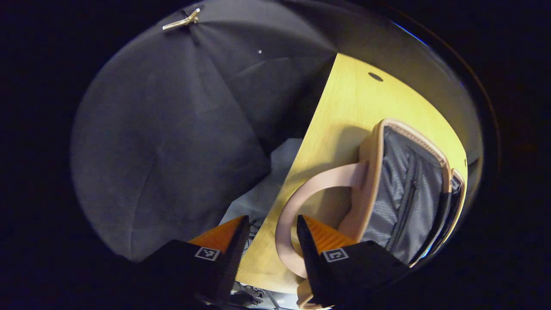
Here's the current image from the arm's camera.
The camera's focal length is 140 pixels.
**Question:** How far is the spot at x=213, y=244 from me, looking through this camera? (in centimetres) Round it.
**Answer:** roughly 7 centimetres

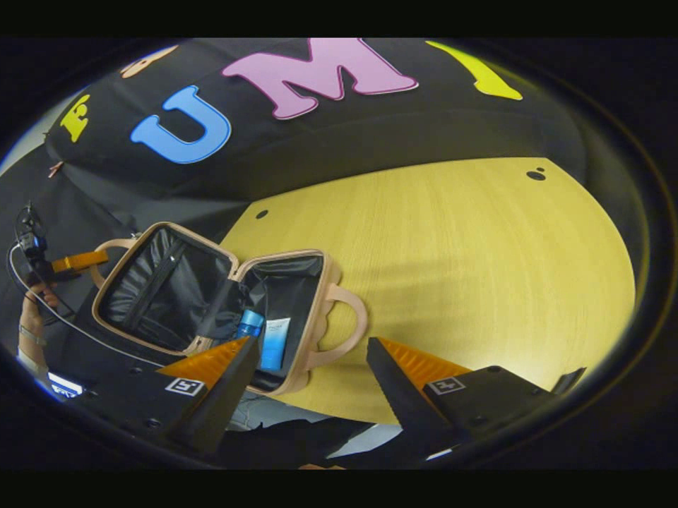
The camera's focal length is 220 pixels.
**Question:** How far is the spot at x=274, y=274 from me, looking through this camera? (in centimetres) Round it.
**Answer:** roughly 43 centimetres

